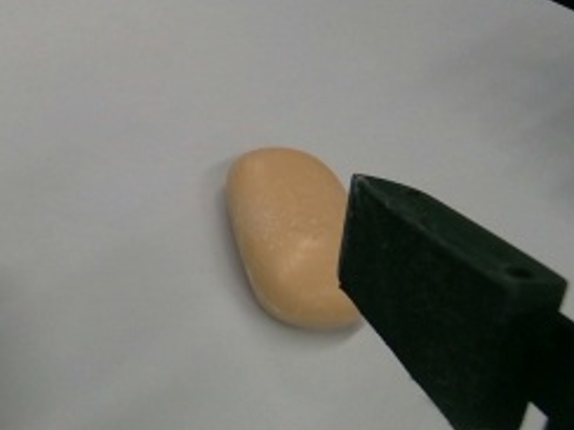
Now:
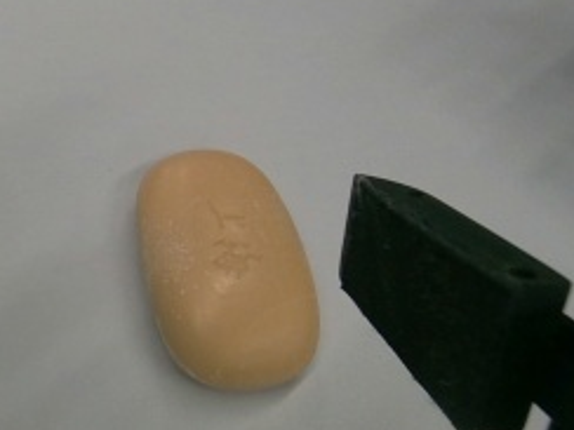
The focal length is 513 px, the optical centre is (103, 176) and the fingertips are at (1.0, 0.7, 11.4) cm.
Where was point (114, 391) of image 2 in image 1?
[211, 323]
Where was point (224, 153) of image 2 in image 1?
[296, 151]
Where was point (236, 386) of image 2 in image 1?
[312, 321]
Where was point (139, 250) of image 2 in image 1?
[232, 217]
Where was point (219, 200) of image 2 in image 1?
[297, 184]
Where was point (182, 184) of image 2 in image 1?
[266, 171]
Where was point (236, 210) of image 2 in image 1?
[310, 191]
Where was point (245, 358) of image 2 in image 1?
[321, 299]
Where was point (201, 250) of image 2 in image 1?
[284, 218]
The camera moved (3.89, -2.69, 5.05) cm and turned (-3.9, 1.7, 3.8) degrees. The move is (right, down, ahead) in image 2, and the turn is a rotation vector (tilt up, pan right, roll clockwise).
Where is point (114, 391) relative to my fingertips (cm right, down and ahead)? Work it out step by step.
Match in image 1: (211, 323)
Lens distortion: small
Corrected for the turn = (211, 323) rotated by (3.9, -1.7, -3.8) degrees = (202, 278)
Disparity in y = 278 - 391 = -113 px
Pixels from centre = 278 - 176 = 102 px
Depth = (focal length * move down - pixels from centre * move ahead) / disparity = (513 * (-2.69) - 102 * 5.05) / (-113) = (-1379.97 - 515.1) / (-113) = -1895.07 / (-113) = 16.8 cm
Right of the camera = (x - centre x) * depth / focal length = (114 - 103) * 16.8 / 513 = 0.4 cm
Down from the camera = (y - centre y) * depth / focal length = (391 - 176) * 16.8 / 513 = 7.0 cm
From the fingertips = (right, down, depth) - fingertips = (0.4, 7.0, 16.8) - (1.0, 0.7, 11.4) = (-0.6, 6.3, 5.4) cm
Between the fingers? no
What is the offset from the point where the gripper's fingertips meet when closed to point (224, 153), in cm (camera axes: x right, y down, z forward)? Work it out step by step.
Match in image 1: (296, 151)
Lens distortion: small
Corrected for the turn = (296, 151) rotated by (3.9, -1.7, -3.8) degrees = (277, 104)
Disparity in x = 277 - 224 = 53 px
Pixels from centre = 277 - 103 = 174 px
Depth = (focal length * move right - pixels from centre * move ahead) / disparity = (513 * 3.89 - 174 * 5.05) / 53 = (1995.57 - 878.7) / 53 = 1116.87 / 53 = 21.1 cm
Right of the camera = (x - centre x) * depth / focal length = (224 - 103) * 21.1 / 513 = 5.0 cm
Down from the camera = (y - centre y) * depth / focal length = (153 - 176) * 21.1 / 513 = -0.9 cm
From the fingertips = (right, down, depth) - fingertips = (5.0, -0.9, 21.1) - (1.0, 0.7, 11.4) = (4.0, -1.6, 9.7) cm
Between the fingers? no
